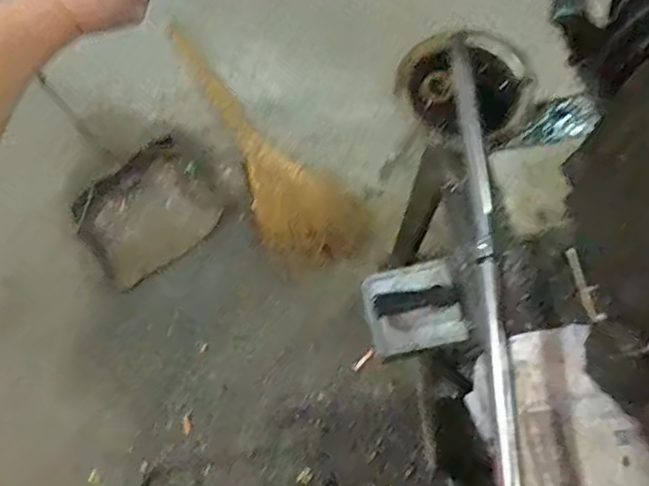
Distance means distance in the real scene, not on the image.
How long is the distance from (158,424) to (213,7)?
43.54 inches

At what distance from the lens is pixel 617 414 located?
51.4cm

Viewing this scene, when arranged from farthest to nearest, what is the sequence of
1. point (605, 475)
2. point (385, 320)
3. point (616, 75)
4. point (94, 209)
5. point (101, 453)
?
point (94, 209), point (101, 453), point (385, 320), point (605, 475), point (616, 75)

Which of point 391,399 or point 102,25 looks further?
point 391,399

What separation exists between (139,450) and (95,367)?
211 mm

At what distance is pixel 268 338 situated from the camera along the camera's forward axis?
1.323 m

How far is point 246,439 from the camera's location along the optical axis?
49.26 inches

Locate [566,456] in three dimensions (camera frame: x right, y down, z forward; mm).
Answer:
(211, 187, 526)

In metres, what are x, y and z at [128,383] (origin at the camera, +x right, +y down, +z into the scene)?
(-0.439, 0.314, 1.291)

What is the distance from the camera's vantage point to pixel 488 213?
1.481ft

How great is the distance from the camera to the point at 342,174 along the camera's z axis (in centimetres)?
142.8

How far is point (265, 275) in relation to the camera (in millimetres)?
1350

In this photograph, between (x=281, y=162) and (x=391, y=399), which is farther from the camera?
(x=281, y=162)

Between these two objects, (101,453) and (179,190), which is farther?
(179,190)

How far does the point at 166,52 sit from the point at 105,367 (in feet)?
2.895

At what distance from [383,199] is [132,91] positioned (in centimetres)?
79.0

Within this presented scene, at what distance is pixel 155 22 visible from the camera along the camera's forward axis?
1.559 m

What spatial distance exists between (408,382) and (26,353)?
0.859 metres

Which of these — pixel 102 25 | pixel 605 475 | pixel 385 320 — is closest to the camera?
pixel 102 25

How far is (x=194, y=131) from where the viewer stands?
1500 millimetres

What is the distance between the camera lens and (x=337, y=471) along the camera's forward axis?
122.4 cm

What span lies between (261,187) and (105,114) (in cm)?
47.4

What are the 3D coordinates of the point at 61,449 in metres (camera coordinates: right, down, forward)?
(-0.566, 0.444, 1.232)
